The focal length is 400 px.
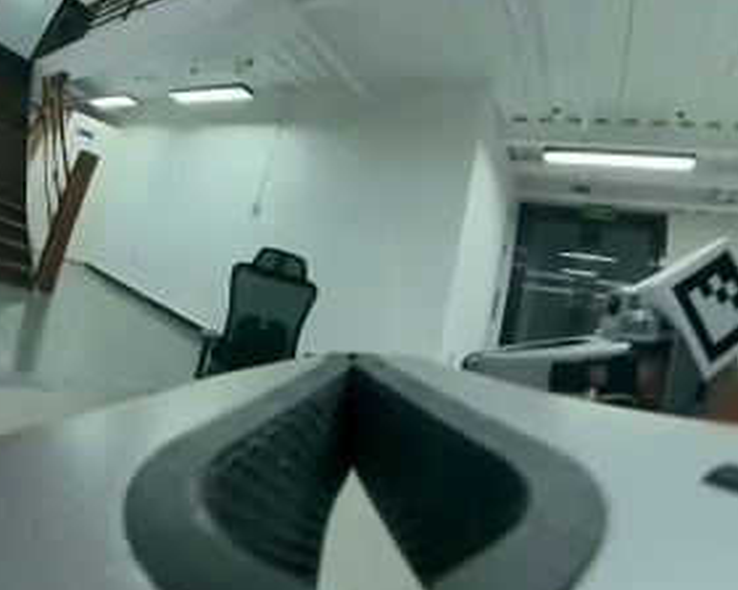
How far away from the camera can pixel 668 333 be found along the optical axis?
0.218m

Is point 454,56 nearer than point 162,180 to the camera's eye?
Yes

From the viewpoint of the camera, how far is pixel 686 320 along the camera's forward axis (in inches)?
8.14

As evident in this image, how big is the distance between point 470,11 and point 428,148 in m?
1.096

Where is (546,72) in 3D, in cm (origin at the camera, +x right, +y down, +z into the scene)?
(134.2, -154.2, 245.1)

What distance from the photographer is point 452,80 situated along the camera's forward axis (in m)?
2.836

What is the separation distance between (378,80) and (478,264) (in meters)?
1.800

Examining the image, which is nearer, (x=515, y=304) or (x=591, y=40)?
(x=591, y=40)

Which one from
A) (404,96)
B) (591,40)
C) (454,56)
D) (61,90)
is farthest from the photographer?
(61,90)

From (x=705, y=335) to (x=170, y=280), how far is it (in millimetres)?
4459

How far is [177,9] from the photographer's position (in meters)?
2.655

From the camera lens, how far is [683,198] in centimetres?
383.2

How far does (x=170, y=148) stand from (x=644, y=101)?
5022mm

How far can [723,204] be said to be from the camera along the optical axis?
3.650m

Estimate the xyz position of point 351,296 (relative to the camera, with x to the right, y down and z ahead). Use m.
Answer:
(-0.128, 0.014, 3.051)

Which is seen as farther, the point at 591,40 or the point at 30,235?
the point at 30,235

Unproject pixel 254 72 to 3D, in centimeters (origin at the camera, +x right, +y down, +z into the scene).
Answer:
(-116.0, -215.3, 340.9)

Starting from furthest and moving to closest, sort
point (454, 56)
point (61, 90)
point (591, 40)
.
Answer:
1. point (61, 90)
2. point (454, 56)
3. point (591, 40)

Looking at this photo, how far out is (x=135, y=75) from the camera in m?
3.988

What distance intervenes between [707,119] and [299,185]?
3556 mm

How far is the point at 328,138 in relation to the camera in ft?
10.811

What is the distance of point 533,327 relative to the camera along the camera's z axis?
498.6cm

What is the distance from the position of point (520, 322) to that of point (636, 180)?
2208mm
